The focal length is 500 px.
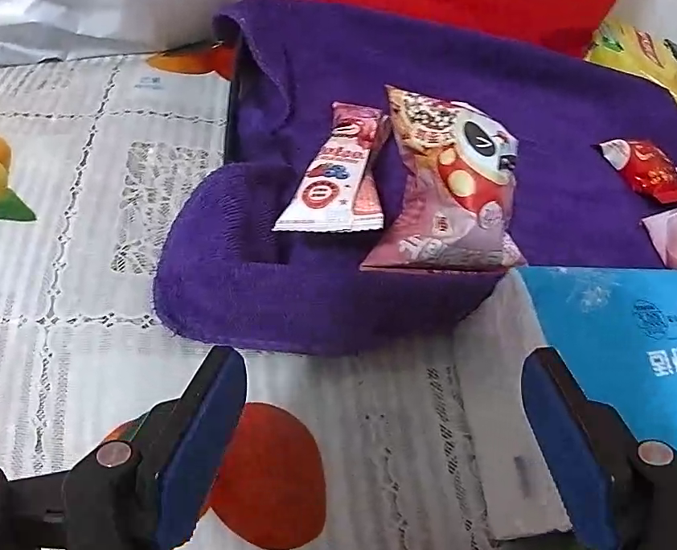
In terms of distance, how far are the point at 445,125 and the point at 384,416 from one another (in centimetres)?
11.3

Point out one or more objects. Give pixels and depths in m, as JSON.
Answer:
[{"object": "red candy packet", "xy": [645, 168], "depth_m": 0.277}, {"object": "white-pink bar", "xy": [332, 183], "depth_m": 0.188}, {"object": "purple towel", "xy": [563, 131], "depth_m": 0.307}, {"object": "blue box", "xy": [667, 361], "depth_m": 0.137}, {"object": "pink panda bag", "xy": [449, 183], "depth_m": 0.182}]

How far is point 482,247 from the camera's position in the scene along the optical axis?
0.19m

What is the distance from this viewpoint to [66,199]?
0.20 m

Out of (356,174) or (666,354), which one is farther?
(356,174)

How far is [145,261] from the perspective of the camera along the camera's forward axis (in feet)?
0.63

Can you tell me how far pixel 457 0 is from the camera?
11.17 inches

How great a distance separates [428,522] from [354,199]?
120 mm

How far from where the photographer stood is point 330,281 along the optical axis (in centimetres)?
16.0

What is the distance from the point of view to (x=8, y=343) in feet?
0.52

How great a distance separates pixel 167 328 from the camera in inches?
6.95

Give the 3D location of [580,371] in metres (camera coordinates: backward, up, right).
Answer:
(-0.132, -0.030, 0.071)

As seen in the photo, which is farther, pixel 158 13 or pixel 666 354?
pixel 158 13

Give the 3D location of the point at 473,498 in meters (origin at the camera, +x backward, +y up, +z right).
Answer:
(-0.162, -0.082, 0.047)

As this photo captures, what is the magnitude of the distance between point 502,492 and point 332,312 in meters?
0.09

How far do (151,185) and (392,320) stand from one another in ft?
0.41

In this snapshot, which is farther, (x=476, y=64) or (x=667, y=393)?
(x=476, y=64)

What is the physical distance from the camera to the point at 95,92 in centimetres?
24.1
